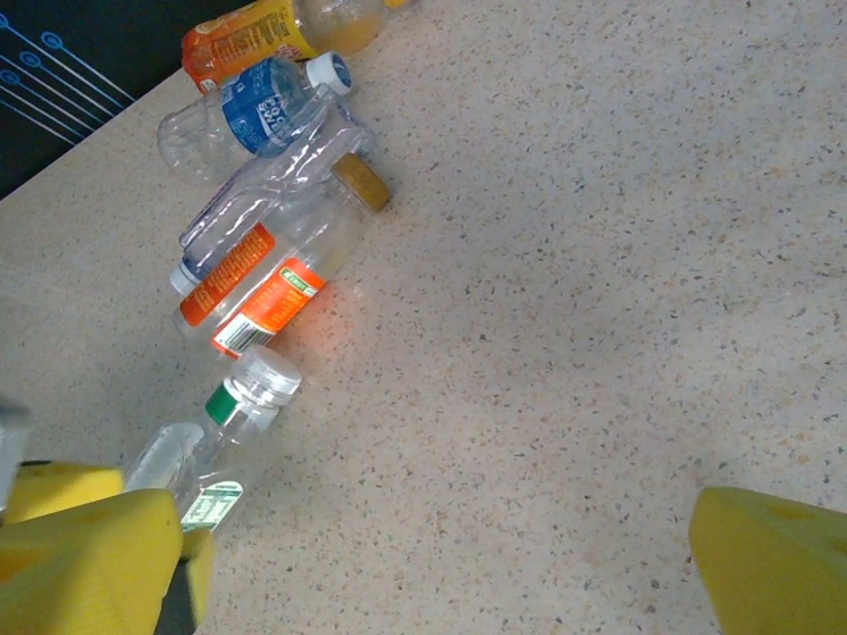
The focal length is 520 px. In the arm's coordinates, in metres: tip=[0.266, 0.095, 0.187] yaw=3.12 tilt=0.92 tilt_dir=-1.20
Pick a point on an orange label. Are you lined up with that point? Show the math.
Orange label: at (257, 244)
Going straight down, the gripper lands at: (606, 517)
Offset right in the image ≈ -0.176 m
Offset up in the image ≈ 0.160 m
Image right, in the arm's axes = (cos(yaw), sin(yaw)) = (cos(3.12), sin(3.12)) = (-1.000, 0.022)
Image up, in the arm's axes = (-sin(yaw), cos(yaw)) = (-0.022, -1.000)
Move = offset right * image right + offset up * image up = -0.176 * (-1.000, 0.022) + 0.160 * (-0.022, -1.000) = (0.172, -0.164) m
Target = tip + move = (0.266, 0.095) + (0.172, -0.164) = (0.438, -0.069) m
Length of the move = sqrt(0.172^2 + (-0.164)^2) = 0.238 m
Lined up (within 0.02 m)? 0.238 >= 0.02, so no
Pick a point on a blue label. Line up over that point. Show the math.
Blue label: at (254, 111)
Going straight down, the gripper lands at: (606, 517)
Offset right in the image ≈ -0.197 m
Offset up in the image ≈ 0.276 m
Image right, in the arm's axes = (cos(yaw), sin(yaw)) = (cos(3.12), sin(3.12)) = (-1.000, 0.022)
Image up, in the arm's axes = (-sin(yaw), cos(yaw)) = (-0.022, -1.000)
Move = offset right * image right + offset up * image up = -0.197 * (-1.000, 0.022) + 0.276 * (-0.022, -1.000) = (0.191, -0.280) m
Target = tip + move = (0.266, 0.095) + (0.191, -0.280) = (0.457, -0.185) m
Length of the move = sqrt(0.191^2 + (-0.280)^2) = 0.339 m
Already lined up (within 0.02 m)? 0.339 >= 0.02, so no
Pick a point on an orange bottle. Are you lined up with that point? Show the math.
Orange bottle: at (301, 29)
Going straight down, the gripper lands at: (606, 517)
Offset right in the image ≈ -0.167 m
Offset up in the image ≈ 0.346 m
Image right, in the arm's axes = (cos(yaw), sin(yaw)) = (cos(3.12), sin(3.12)) = (-1.000, 0.022)
Image up, in the arm's axes = (-sin(yaw), cos(yaw)) = (-0.022, -1.000)
Move = offset right * image right + offset up * image up = -0.167 * (-1.000, 0.022) + 0.346 * (-0.022, -1.000) = (0.159, -0.350) m
Target = tip + move = (0.266, 0.095) + (0.159, -0.350) = (0.425, -0.255) m
Length of the move = sqrt(0.159^2 + (-0.350)^2) = 0.384 m
Lined up (within 0.02 m)? 0.384 >= 0.02, so no
